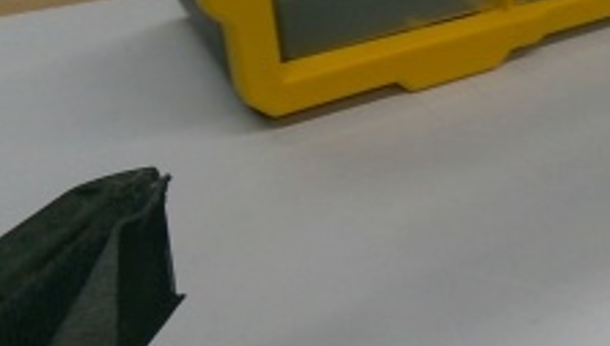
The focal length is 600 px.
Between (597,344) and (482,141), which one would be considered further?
(482,141)

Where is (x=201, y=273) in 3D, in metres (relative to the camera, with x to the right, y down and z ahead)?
(-0.032, 0.033, 0.204)

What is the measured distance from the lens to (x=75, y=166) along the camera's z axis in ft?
0.846

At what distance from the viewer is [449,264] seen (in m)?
0.193

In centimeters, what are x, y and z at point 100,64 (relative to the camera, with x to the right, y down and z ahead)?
(-10.3, -5.6, 32.7)

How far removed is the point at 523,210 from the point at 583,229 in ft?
0.073

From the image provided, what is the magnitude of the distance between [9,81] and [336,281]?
0.706ft

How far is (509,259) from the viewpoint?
191mm

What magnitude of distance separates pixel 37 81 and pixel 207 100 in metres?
0.091

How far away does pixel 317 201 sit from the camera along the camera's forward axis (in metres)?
0.225

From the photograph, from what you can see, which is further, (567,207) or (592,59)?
(592,59)

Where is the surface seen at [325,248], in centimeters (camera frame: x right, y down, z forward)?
(0.8, 2.6, 20.6)

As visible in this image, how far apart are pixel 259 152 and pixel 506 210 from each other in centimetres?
10.3

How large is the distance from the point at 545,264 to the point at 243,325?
0.098 meters

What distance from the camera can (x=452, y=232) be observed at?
0.204m

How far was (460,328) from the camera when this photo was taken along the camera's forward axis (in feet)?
0.566

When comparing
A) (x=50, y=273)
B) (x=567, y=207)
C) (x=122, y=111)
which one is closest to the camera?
(x=50, y=273)

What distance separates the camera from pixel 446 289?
0.606 feet

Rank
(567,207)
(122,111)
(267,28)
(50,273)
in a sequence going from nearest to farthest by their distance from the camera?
(50,273) < (567,207) < (267,28) < (122,111)

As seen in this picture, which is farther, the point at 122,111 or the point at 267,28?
the point at 122,111

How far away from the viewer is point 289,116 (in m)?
0.273

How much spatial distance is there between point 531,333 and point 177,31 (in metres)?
0.261

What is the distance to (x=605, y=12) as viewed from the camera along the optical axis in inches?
11.85
